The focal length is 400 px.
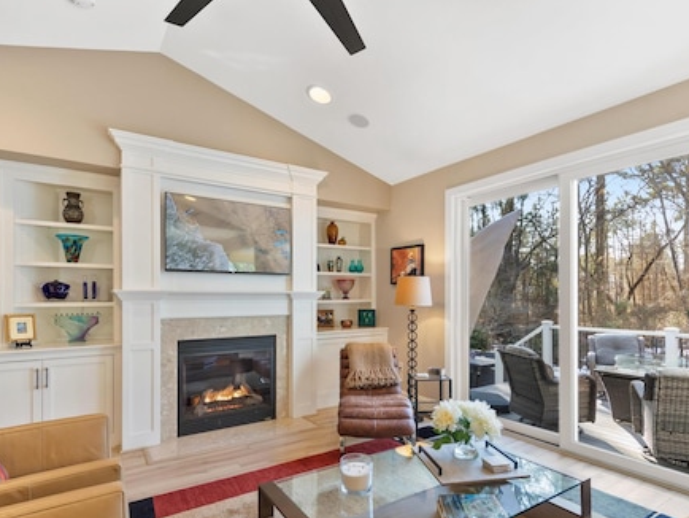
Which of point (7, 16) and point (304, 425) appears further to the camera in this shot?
point (304, 425)

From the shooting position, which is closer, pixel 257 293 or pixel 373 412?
pixel 373 412

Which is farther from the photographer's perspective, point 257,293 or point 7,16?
point 257,293

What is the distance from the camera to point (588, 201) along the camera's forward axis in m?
3.19

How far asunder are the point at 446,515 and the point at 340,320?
3.47 meters

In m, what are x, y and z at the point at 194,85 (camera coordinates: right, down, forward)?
(-1.38, -1.58, 3.85)

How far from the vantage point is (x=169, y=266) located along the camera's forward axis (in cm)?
355

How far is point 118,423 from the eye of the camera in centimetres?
335

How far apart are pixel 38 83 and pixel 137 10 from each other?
97 cm

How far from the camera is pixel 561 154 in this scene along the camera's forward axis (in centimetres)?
326

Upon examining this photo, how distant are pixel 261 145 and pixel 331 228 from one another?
4.13 ft

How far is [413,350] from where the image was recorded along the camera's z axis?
452cm

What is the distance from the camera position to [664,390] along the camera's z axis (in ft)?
8.66

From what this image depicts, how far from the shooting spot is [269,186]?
13.4 ft

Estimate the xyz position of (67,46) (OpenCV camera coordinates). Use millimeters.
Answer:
(-2130, -1611, 3251)

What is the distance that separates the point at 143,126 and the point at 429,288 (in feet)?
9.93

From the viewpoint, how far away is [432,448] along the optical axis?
2.17 metres

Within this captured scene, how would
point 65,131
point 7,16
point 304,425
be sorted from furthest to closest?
point 304,425 → point 65,131 → point 7,16

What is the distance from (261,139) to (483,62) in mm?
2213

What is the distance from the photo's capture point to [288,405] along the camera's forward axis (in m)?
4.07

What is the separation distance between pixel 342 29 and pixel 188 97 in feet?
7.19

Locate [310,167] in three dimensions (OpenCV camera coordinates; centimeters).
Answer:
(-36, -96, 441)

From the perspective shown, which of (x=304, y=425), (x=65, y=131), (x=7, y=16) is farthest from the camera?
(x=304, y=425)
